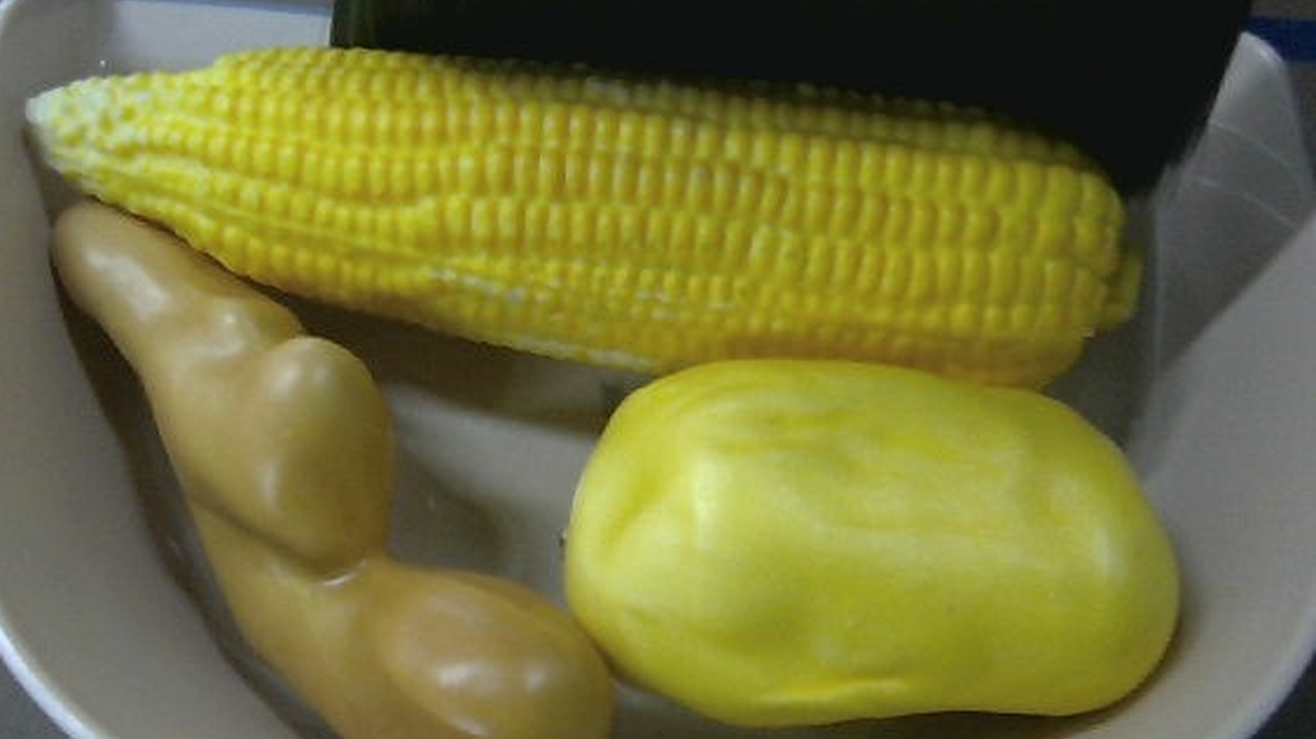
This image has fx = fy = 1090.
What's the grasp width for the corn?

4.5 centimeters wide.

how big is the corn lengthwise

I make the corn about 18.5 centimeters.

